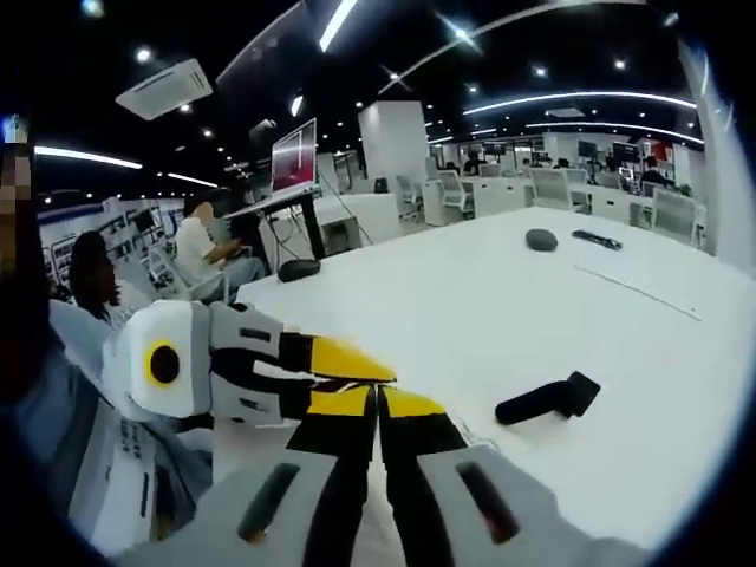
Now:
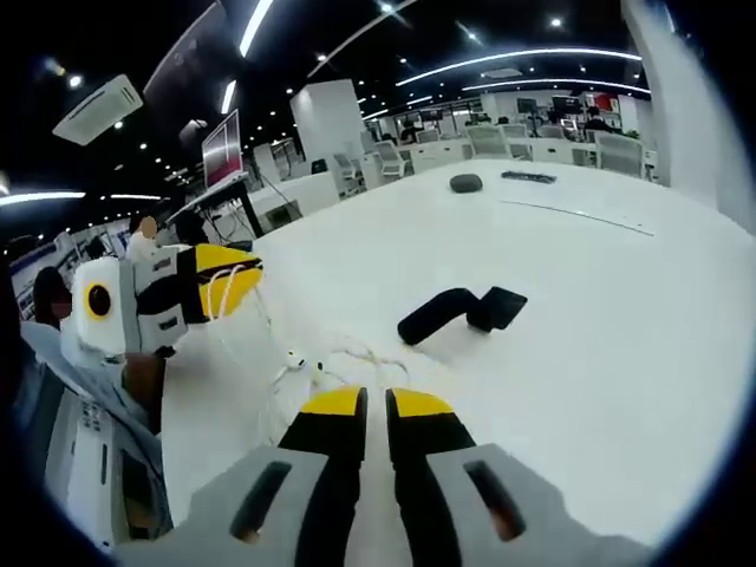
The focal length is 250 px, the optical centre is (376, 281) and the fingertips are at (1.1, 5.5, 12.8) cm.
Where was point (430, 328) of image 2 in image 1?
[526, 415]
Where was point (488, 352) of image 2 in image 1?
[568, 437]
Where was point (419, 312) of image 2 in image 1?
[519, 399]
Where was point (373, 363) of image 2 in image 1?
[470, 440]
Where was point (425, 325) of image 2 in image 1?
[522, 411]
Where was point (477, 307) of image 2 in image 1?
[568, 396]
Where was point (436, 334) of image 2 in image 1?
[530, 420]
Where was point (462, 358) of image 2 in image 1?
[547, 440]
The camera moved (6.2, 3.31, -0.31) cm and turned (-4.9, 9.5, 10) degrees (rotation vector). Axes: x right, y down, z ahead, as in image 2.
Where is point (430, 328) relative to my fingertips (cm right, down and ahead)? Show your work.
Match in image 1: (526, 415)
Lens distortion: too large to triangulate
Estimated depth ≈ 16.4 cm
Right of the camera = (x - centre x) × depth / focal length = (430 - 376) × 16.4 / 250 = 3.5 cm
Down from the camera = (y - centre y) × depth / focal length = (328 - 281) × 16.4 / 250 = 3.1 cm
From the fingertips = (right, down, depth) - fingertips = (3.5, 3.1, 16.4) - (1.1, 5.5, 12.8) = (2.4, -2.4, 3.6) cm
Between the fingers? no
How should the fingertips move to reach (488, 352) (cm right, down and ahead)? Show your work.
Match in image 1: (568, 437)
Lens distortion: too large to triangulate
Estimated depth ≈ 15.3 cm
Right of the camera ≈ 7.6 cm
Down from the camera ≈ 4.8 cm
From the fingertips = (right, down, depth) - fingertips = (7.6, 4.8, 15.3) - (1.1, 5.5, 12.8) = (6.5, -0.7, 2.5) cm
Between the fingers? no
